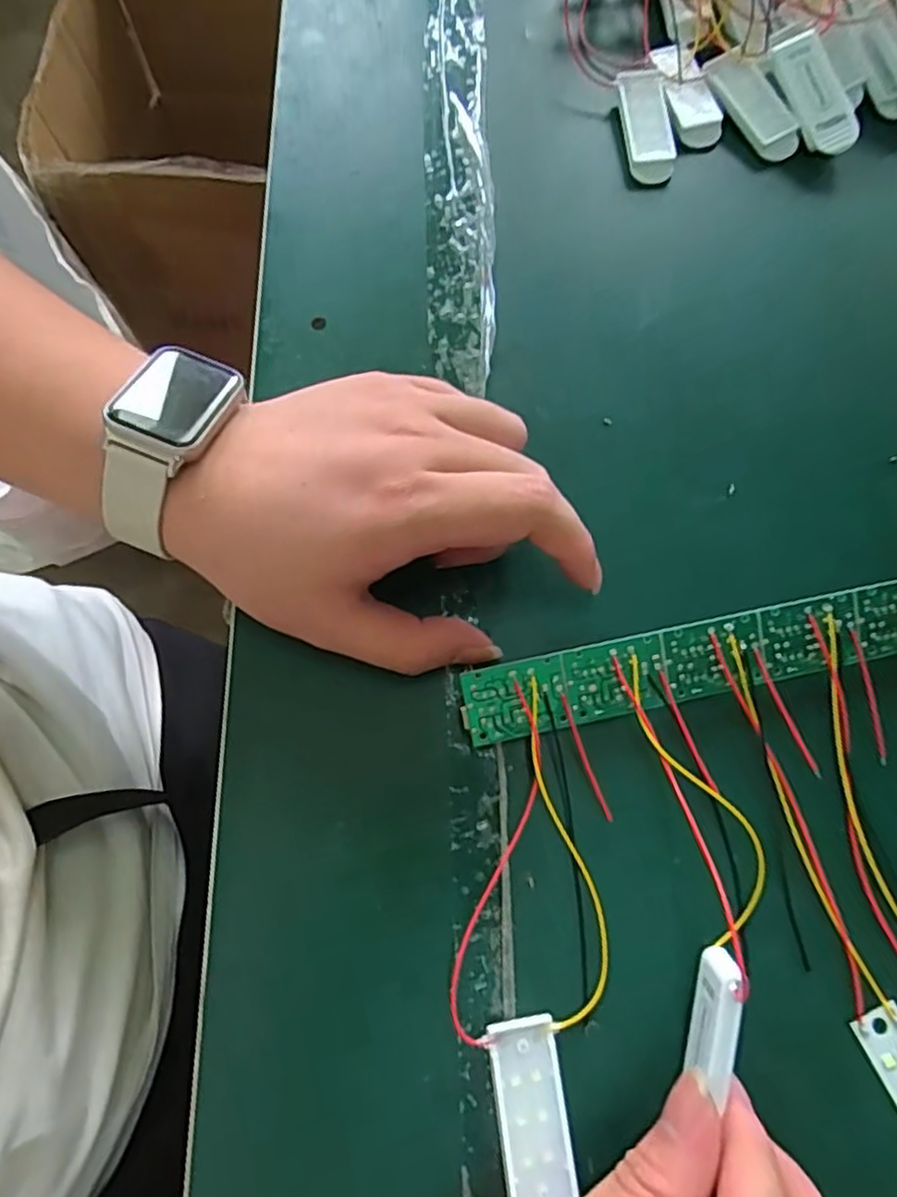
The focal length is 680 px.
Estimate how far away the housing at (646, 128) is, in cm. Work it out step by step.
Endpoints: (637, 71), (658, 186)
Actual size ~ 5.5 cm
Size in pixels = sqrt((658 - 637)**2 + (186 - 71)**2) = 117 px
Distance from the camera = focal length * actual size / size in pixels = 680 * 5.5 / 117 = 32.0 cm
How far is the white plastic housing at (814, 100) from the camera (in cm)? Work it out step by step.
Endpoints: (785, 36), (842, 154)
Actual size ~ 5.9 cm
Size in pixels = sqrt((842 - 785)**2 + (154 - 36)**2) = 131 px
Distance from the camera = focal length * actual size / size in pixels = 680 * 5.9 / 131 = 30.6 cm
